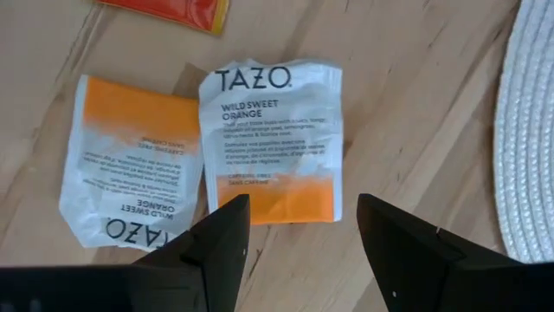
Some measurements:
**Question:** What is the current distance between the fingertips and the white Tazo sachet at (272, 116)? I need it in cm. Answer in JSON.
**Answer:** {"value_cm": 5.2}

